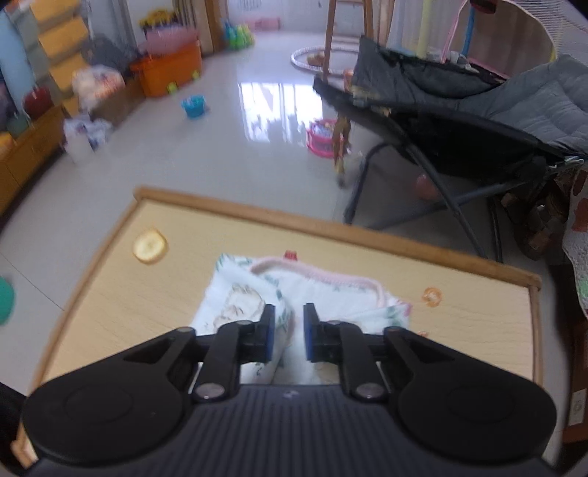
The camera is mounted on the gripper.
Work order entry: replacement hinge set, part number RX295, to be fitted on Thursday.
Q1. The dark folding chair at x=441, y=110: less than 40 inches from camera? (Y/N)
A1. Y

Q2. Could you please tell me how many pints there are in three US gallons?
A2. 24 US pints

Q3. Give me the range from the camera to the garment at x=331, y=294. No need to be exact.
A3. 9 inches

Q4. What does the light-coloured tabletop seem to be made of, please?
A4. The tabletop seems to be made of wood.

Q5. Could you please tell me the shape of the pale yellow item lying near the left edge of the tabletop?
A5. Round, like a disc

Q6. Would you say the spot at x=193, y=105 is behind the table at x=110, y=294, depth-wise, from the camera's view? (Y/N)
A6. Y

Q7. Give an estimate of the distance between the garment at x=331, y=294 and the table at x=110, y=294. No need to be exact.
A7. 9 inches

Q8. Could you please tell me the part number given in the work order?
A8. The part number in the work order is RX295.

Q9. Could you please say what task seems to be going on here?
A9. Handling or folding cloth

